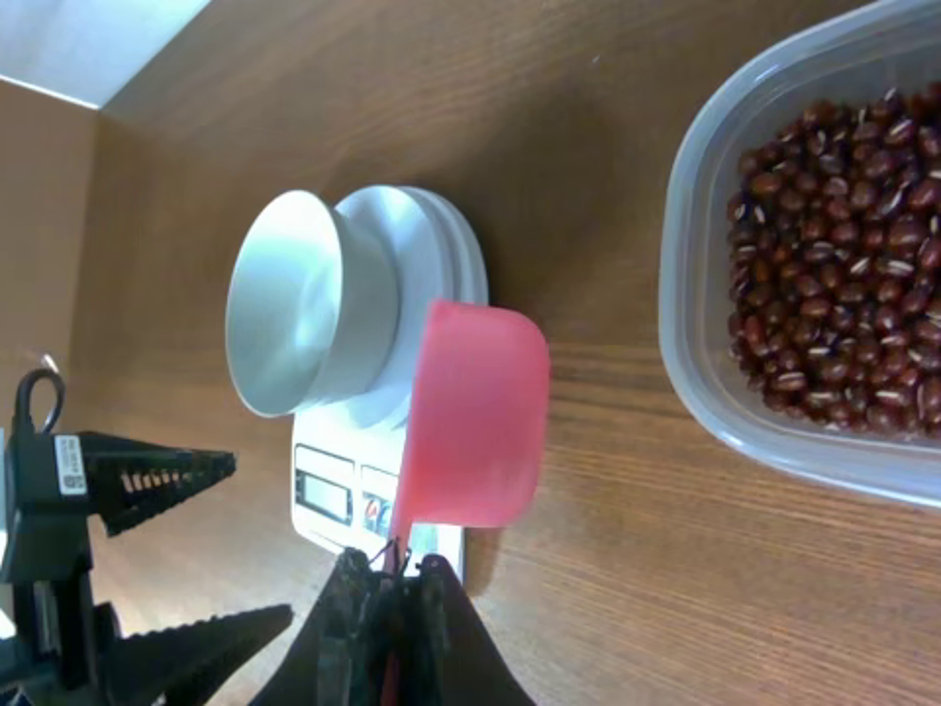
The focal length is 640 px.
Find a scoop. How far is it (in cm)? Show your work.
Pixel: (475, 412)
Edges: (461, 527), (495, 308)
Apparent size = √((495 - 461)² + (527 - 308)²) = 222 px
Real size ≈ 3.9 cm
Distance = focal length × real size / apparent size = 640 × 3.9 / 222 = 11.2 cm
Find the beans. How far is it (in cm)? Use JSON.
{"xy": [902, 255], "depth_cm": 16.7}
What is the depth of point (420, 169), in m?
0.397
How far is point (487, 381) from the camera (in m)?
0.110
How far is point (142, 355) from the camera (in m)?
0.748
